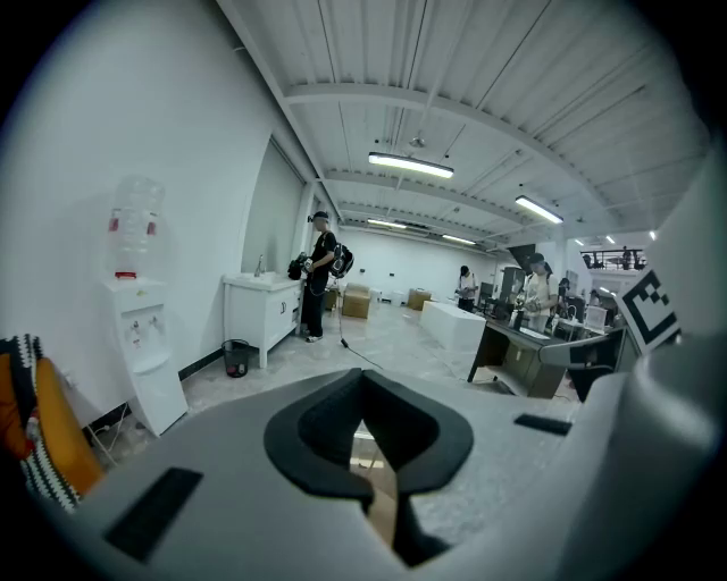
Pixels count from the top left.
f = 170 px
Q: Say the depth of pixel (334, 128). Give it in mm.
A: It's roughly 1841 mm from the lens.
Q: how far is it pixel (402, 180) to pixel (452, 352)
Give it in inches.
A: Straight line: 126.9 in.
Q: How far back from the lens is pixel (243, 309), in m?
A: 1.353 m or so.
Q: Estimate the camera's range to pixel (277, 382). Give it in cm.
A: 126.5 cm from the camera.
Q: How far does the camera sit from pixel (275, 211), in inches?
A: Looks like 87.0 in.
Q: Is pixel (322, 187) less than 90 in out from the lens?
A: nope
